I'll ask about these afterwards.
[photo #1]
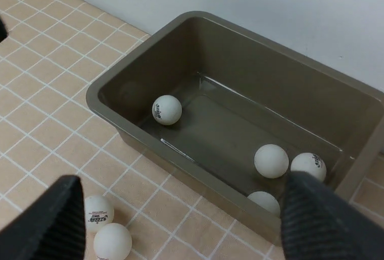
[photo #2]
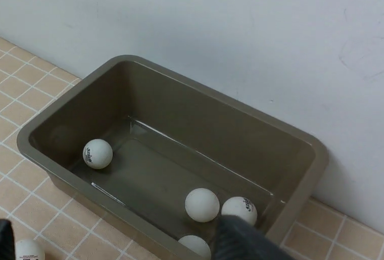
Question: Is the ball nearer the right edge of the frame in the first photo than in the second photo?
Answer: yes

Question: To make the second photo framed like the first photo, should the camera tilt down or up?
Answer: down

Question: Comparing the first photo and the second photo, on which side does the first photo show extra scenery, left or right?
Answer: left

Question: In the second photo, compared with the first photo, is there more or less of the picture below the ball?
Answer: less

